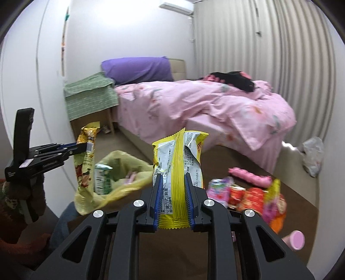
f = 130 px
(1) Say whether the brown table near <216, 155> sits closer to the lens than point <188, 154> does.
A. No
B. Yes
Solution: A
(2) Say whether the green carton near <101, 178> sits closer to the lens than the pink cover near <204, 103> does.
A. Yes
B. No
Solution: A
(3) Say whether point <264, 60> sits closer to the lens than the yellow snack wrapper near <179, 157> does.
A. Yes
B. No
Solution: B
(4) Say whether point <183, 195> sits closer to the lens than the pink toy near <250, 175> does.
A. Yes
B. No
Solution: A
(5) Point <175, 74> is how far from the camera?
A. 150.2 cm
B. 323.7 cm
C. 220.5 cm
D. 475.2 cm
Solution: C
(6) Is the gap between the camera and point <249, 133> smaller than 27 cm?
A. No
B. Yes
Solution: A
